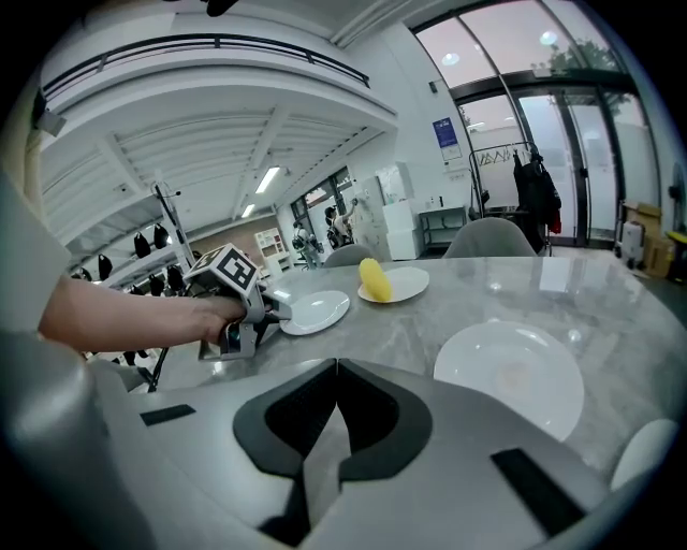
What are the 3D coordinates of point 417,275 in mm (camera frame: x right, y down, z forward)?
(166, -8, 326)

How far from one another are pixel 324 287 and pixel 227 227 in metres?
5.554

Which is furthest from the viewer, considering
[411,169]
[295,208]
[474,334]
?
[295,208]

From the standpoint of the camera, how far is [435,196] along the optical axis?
2305 mm

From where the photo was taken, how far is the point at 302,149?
2.685m

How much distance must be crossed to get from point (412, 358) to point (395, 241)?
9.287 feet

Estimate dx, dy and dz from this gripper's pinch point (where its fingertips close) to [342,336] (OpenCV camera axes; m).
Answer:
(0.013, 0.035, 0.134)

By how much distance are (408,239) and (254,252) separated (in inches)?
180.00

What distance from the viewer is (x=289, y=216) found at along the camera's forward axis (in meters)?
4.954

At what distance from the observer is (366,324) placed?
0.821 ft

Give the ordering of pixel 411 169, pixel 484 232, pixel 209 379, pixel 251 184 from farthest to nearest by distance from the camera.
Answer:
1. pixel 251 184
2. pixel 411 169
3. pixel 484 232
4. pixel 209 379

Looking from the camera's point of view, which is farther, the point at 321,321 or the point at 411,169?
the point at 411,169

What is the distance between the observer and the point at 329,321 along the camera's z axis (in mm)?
283

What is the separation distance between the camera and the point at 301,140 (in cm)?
233.2

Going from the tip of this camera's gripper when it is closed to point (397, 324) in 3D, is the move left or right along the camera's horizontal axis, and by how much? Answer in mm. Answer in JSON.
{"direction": "right", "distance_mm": 94}

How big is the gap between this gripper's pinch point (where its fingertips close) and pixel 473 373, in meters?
0.137

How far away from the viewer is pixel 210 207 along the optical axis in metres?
3.341

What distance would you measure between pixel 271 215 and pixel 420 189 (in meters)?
4.630

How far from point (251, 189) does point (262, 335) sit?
453.4 centimetres

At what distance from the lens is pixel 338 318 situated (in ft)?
0.932

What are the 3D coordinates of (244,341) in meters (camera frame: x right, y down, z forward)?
(-0.131, 0.085, 0.198)

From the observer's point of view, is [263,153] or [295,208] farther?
[295,208]

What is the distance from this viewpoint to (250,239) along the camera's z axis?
4.840 metres

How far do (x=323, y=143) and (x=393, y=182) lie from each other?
1.672m

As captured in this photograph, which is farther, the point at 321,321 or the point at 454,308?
the point at 321,321

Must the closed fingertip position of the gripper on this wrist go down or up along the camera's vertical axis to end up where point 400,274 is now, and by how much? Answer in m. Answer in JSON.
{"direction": "up", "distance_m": 0.064}

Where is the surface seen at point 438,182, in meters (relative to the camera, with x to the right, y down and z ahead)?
(1.619, -1.586, 2.166)
